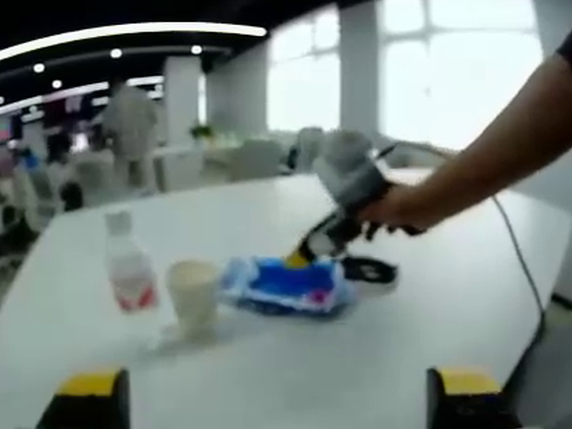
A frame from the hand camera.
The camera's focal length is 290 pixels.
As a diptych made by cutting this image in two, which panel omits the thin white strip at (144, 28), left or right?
right
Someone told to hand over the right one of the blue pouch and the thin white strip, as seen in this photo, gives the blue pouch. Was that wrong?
no
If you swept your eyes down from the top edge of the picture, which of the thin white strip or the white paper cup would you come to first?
the thin white strip
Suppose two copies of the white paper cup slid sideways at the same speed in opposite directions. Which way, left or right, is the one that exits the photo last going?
right
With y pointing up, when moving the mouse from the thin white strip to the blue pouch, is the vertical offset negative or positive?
negative
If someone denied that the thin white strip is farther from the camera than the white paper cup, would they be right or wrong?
wrong
